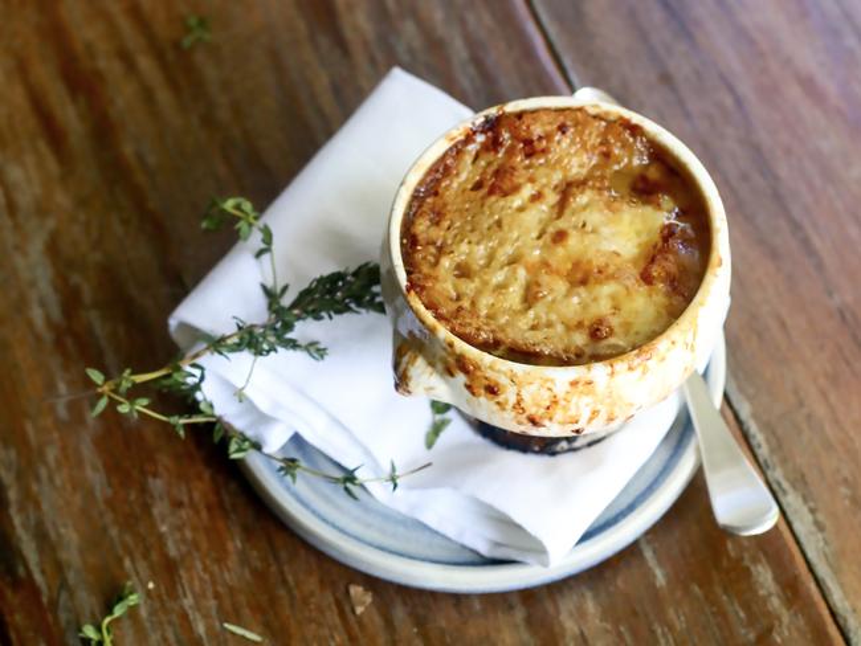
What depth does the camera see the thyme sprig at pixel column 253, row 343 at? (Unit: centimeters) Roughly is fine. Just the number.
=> 62
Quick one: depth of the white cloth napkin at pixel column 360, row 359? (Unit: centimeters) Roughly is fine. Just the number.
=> 65
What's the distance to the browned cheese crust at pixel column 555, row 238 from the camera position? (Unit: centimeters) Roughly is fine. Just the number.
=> 60
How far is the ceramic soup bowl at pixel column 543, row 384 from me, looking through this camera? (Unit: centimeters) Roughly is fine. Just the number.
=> 58
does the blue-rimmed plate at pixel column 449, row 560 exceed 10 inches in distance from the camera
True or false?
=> True
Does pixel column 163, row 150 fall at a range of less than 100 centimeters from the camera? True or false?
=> True
